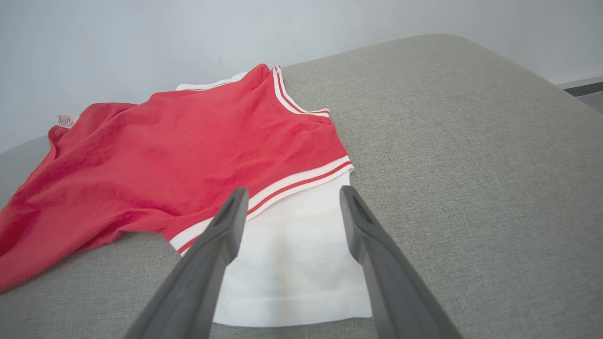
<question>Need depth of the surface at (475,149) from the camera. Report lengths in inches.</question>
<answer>7.9 in.</answer>
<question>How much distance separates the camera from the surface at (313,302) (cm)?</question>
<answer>14.6 cm.</answer>
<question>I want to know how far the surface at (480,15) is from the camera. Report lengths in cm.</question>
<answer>51.9 cm.</answer>
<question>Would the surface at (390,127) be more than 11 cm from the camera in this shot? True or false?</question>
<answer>True.</answer>
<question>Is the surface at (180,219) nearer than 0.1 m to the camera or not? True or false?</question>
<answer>False.</answer>
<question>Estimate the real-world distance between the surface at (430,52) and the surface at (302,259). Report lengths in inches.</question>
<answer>14.4 in.</answer>
